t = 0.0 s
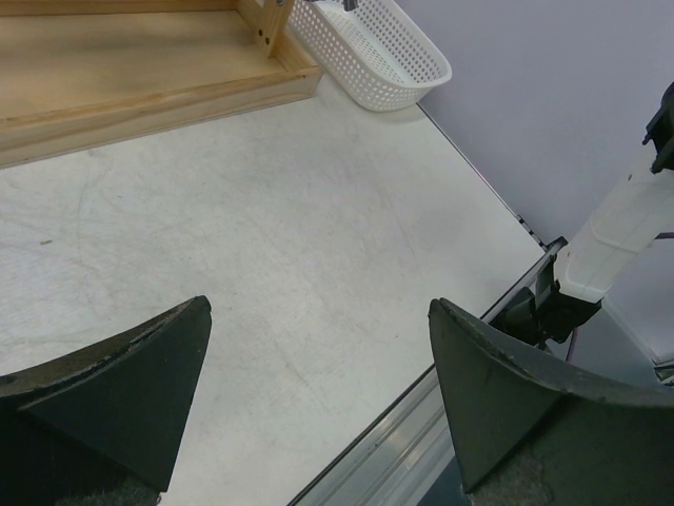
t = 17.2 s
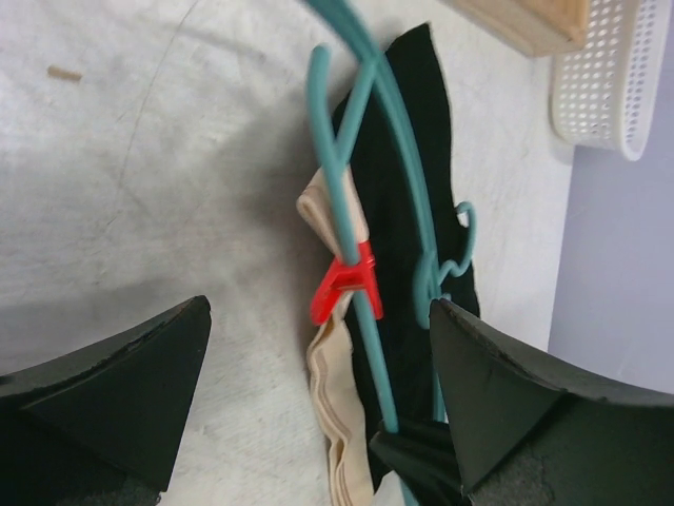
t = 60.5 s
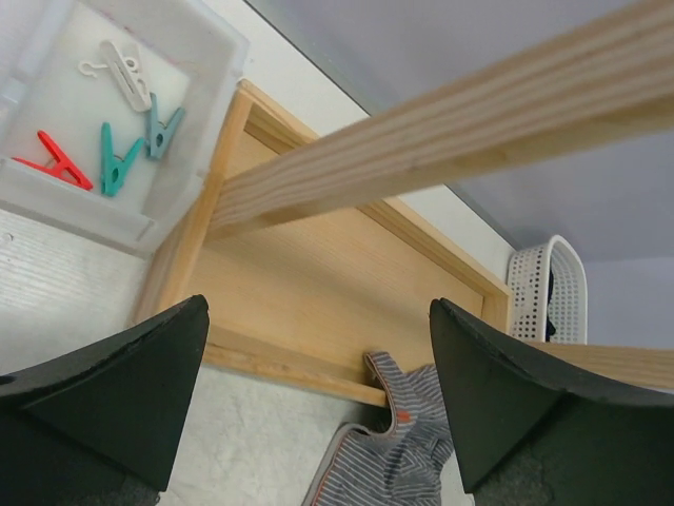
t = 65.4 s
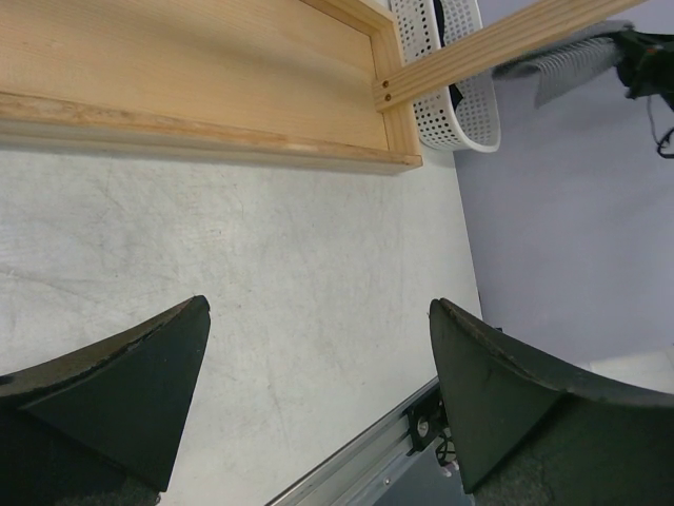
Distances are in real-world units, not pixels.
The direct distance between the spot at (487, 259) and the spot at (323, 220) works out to 525 mm.
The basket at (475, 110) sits 843 mm from the camera.
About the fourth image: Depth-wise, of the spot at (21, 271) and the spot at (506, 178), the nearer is the spot at (21, 271).
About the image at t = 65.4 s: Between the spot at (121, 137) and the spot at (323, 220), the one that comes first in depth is the spot at (121, 137).
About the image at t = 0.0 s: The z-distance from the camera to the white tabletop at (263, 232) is 532 mm.
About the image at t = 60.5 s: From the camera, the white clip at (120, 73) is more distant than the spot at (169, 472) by 208 mm.
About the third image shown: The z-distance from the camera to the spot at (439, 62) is 498 mm.
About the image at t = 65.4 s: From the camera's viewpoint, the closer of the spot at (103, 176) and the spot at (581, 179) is the spot at (103, 176).
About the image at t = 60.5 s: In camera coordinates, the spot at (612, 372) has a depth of 537 mm.
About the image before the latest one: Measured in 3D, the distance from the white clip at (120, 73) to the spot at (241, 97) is 95 mm.
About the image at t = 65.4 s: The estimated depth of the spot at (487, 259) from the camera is 909 mm.
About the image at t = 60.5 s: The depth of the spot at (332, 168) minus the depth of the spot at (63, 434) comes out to 160 mm.
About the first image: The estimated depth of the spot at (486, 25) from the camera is 778 mm.
